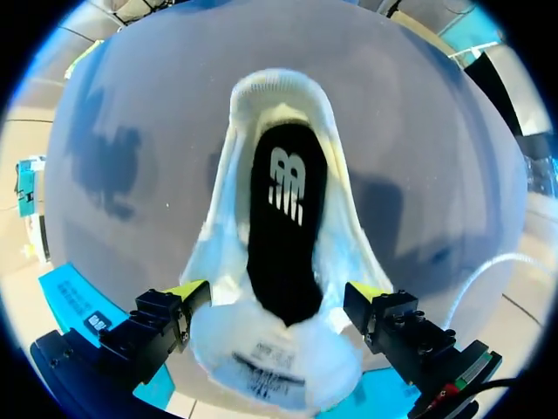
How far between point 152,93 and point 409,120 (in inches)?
13.46

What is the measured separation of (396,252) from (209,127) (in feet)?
0.862

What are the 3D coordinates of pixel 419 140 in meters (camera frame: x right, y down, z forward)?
(0.177, -0.091, 0.166)

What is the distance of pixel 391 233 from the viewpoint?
0.186 m

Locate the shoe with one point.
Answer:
(219, 263)

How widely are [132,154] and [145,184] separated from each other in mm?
53

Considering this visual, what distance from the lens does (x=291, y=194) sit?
143 millimetres

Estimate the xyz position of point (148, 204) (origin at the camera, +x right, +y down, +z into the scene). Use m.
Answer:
(-0.166, -0.012, 0.196)

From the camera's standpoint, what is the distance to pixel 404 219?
18.3 cm

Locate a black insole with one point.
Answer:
(283, 227)

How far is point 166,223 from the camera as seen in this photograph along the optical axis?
19.8 centimetres

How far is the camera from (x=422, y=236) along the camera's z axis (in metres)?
0.185

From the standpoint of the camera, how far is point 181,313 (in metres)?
0.069

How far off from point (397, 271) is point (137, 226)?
353 millimetres

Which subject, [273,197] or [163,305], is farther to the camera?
[273,197]

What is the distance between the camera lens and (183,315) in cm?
7.1

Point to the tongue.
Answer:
(262,361)

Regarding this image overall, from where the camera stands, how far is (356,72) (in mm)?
158

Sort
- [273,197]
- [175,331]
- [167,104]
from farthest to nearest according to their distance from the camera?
[167,104] → [273,197] → [175,331]

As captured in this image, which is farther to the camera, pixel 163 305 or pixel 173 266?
pixel 173 266
